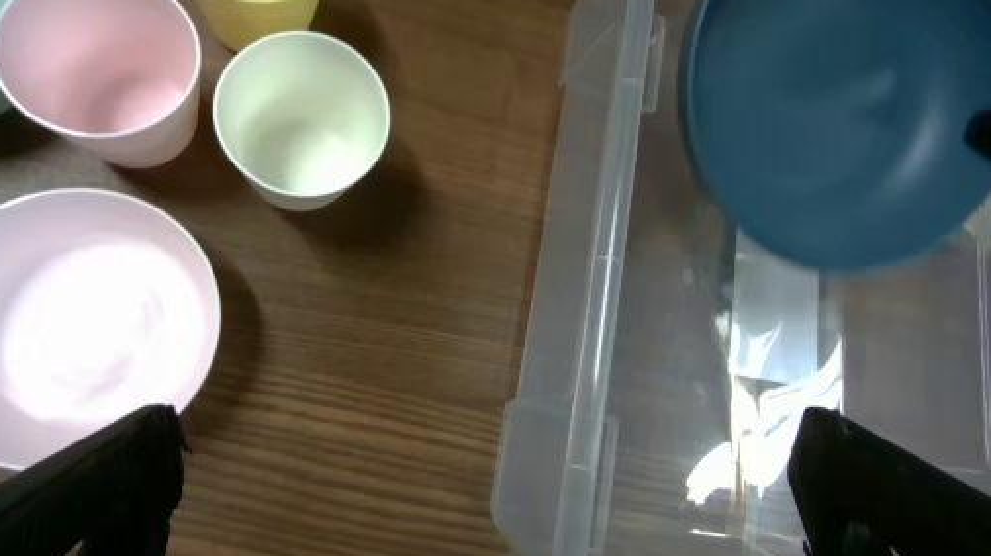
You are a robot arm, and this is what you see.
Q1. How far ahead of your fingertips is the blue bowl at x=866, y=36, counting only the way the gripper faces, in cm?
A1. around 26.9 cm

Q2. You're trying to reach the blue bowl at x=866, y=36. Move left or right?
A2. right

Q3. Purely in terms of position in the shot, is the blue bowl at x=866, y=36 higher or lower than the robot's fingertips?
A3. higher

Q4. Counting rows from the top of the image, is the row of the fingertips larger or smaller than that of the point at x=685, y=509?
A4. smaller

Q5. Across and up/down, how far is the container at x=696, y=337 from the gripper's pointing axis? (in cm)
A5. 13.1 cm to the right, then 18.0 cm down

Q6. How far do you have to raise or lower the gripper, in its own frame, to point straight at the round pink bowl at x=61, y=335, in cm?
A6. 11.5 cm down

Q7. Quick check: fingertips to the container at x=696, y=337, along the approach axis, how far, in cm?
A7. around 26.1 cm

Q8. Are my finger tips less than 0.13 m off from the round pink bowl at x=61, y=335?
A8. no

